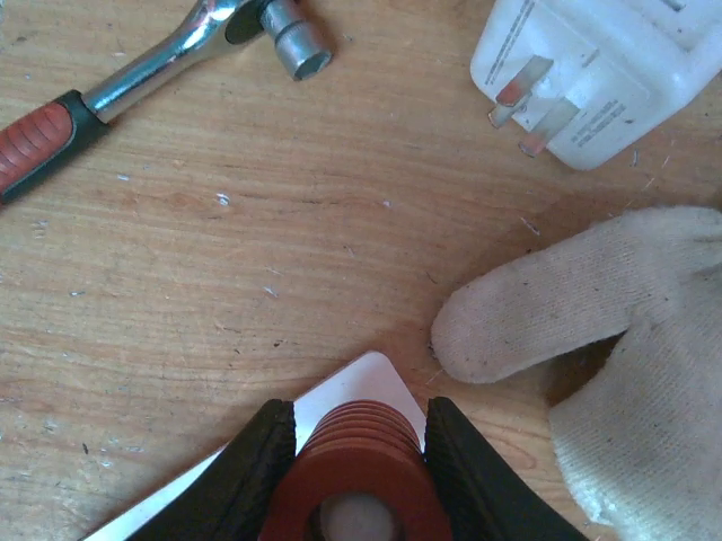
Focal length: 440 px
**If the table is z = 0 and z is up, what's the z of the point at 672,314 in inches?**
Its height is 0.9 inches.

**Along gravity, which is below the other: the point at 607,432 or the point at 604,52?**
It's the point at 607,432.

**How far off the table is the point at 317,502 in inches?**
It's 2.8 inches up.

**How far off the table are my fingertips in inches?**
The drop is 2.0 inches.

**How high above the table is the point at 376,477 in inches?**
It's 2.8 inches up.

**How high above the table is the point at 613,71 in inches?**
Its height is 1.9 inches.

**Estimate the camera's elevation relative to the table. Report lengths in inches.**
The camera is at 5.9 inches.

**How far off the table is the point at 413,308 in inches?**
Its height is 0.0 inches.

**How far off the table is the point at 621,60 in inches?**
It's 2.0 inches up.

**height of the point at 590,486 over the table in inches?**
It's 0.7 inches up.

